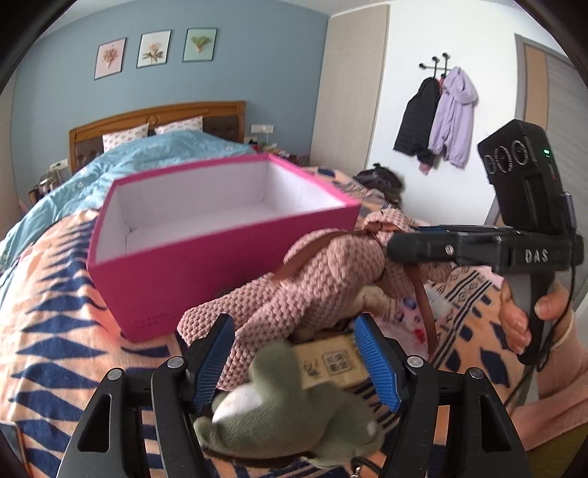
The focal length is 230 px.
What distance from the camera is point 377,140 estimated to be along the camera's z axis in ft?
5.499

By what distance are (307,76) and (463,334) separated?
265.0 centimetres

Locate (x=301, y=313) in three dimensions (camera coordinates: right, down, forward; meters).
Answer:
(0.003, 0.031, 0.128)

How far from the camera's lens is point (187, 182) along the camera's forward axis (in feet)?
1.121

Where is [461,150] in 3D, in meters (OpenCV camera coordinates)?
(1.044, -0.690, 1.024)

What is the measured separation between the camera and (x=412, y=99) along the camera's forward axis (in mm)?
1224

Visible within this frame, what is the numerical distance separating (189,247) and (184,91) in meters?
2.200

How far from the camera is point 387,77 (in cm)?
132.6

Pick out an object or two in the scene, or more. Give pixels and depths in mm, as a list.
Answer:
- bed (110, 173): 898 mm
- green plush (287, 416): 95 mm

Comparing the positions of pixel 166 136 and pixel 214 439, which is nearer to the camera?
pixel 214 439

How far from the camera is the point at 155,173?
29.9 centimetres

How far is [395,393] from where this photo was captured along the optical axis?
62 millimetres

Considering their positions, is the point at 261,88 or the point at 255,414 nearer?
the point at 255,414

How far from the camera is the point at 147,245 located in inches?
12.02

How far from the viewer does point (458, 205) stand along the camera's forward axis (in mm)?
1229

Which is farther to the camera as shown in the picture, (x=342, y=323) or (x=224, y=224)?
(x=224, y=224)

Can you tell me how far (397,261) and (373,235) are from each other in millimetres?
23

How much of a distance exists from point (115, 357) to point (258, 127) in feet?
7.798
